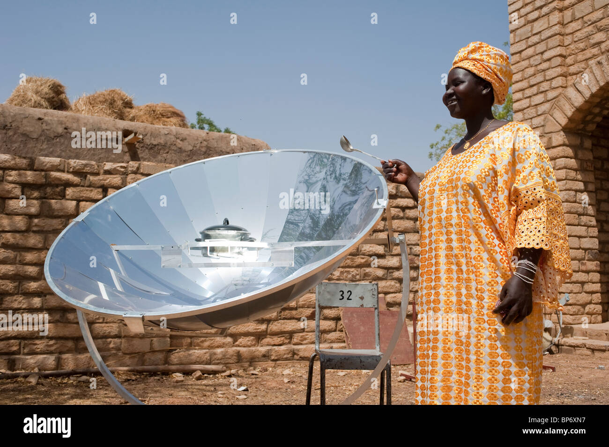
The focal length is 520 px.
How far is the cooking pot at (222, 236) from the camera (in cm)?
292.0
